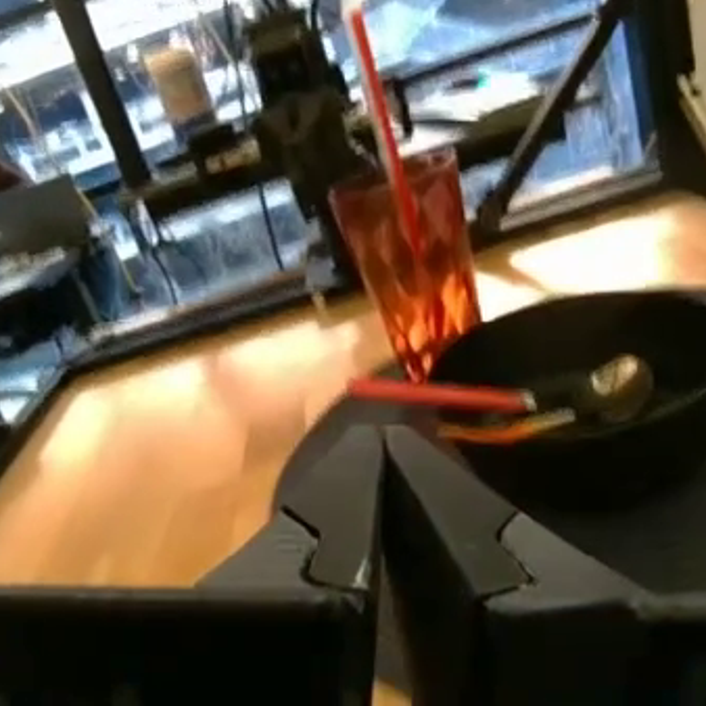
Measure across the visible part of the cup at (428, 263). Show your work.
Physical size: about 7.4 cm
Edges: (367, 287), (468, 248)
Size in the image = sqrt((468 - 367)^2 + (287 - 248)^2) = 108 px
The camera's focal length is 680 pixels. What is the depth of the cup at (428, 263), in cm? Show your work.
Distance = focal length * physical size / size in the image = 680 * 7.4 / 108 = 46.6 cm
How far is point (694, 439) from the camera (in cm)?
31.5
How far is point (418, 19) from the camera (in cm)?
309.5
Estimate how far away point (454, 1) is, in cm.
307.3
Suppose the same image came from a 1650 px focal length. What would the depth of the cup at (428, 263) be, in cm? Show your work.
Distance = focal length * physical size / size in the image = 1650 * 7.4 / 108 = 113.1 cm
